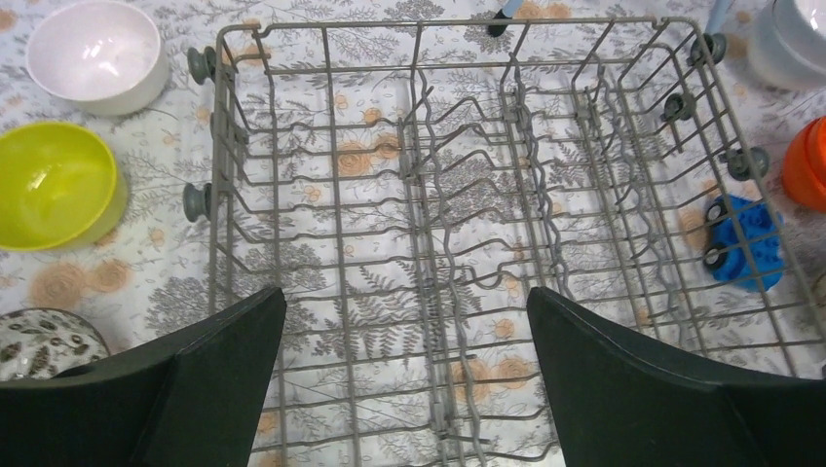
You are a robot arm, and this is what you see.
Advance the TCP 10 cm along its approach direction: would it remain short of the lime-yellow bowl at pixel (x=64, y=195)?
Yep.
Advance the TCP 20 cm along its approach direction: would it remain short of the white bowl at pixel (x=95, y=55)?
Yep.
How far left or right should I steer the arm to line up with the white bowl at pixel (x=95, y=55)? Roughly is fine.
Left: 12 in.
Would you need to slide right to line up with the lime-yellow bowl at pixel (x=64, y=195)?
Nope.
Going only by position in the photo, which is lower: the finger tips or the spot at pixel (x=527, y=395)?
The spot at pixel (x=527, y=395).
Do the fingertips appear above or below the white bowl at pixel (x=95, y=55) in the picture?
Below.
